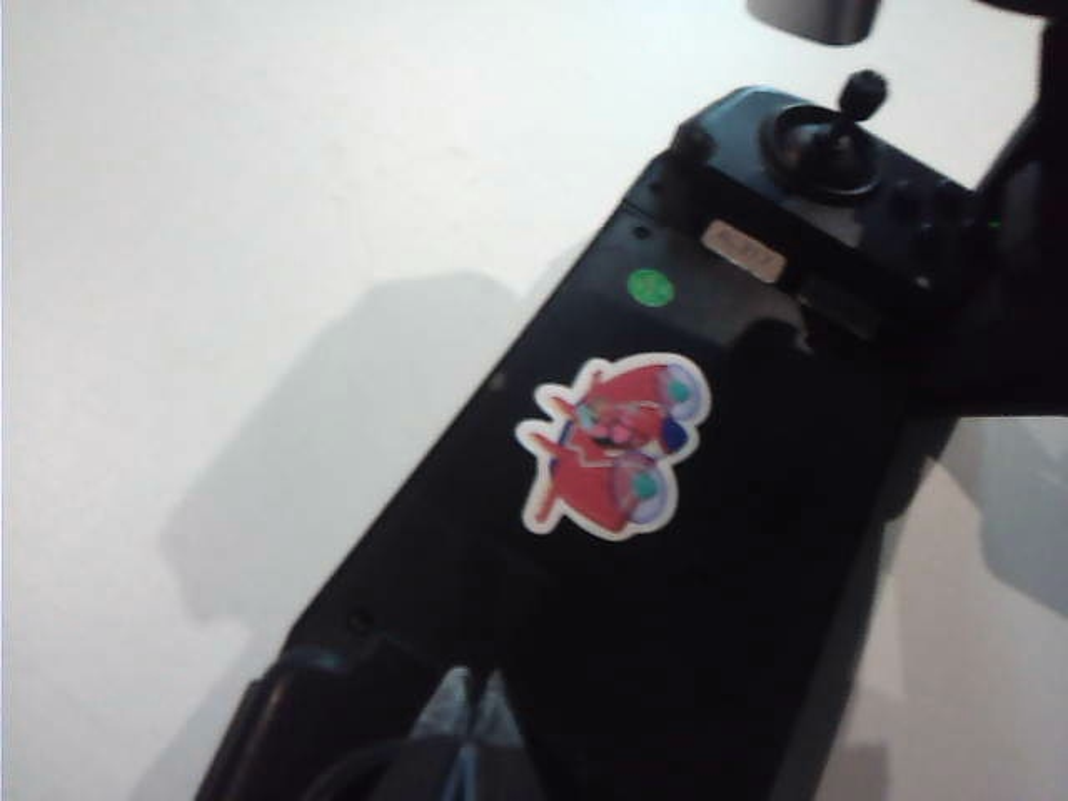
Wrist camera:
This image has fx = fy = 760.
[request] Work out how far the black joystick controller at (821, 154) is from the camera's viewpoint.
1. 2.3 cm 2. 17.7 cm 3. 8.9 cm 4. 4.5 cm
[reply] 2.
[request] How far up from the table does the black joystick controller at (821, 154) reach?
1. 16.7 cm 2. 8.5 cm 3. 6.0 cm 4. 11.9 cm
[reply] 3.
